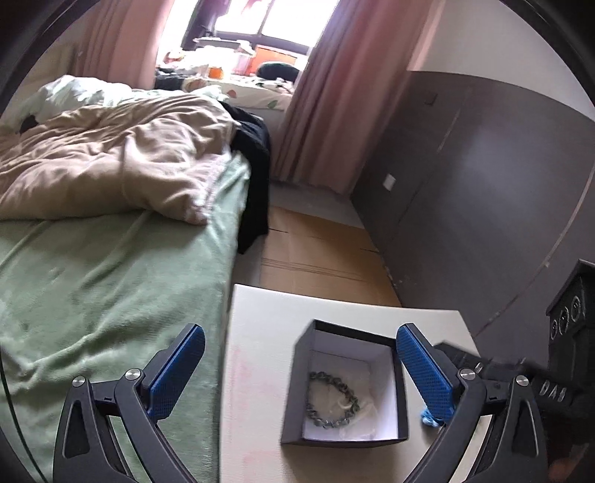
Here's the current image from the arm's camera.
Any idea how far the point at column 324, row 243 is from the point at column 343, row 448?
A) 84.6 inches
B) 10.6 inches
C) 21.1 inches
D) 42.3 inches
D
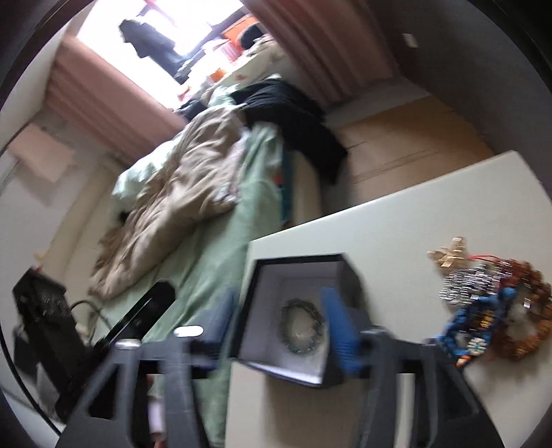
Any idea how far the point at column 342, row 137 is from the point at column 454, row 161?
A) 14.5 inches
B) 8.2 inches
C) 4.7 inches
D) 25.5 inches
D
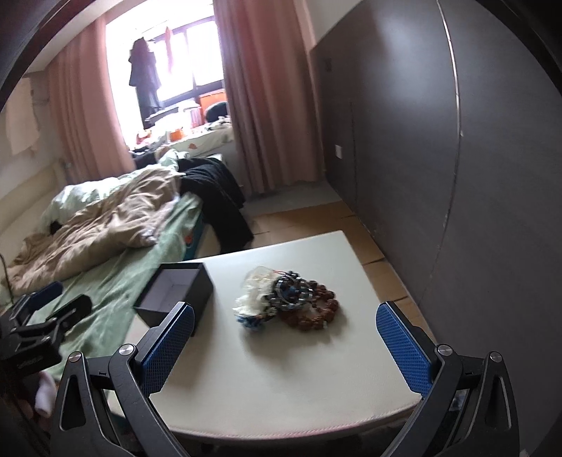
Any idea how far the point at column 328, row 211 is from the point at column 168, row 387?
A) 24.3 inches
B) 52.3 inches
B
